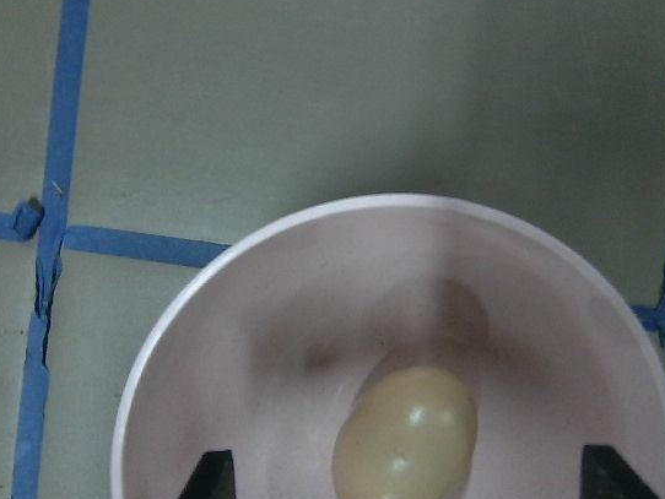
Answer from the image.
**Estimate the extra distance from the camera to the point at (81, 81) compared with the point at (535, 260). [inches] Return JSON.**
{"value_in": 2.4}

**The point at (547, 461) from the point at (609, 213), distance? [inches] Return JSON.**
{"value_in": 3.7}

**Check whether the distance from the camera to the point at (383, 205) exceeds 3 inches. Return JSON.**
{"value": true}

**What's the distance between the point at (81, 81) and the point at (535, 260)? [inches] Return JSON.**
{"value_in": 6.7}

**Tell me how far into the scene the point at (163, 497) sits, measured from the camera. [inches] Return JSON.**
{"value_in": 6.4}

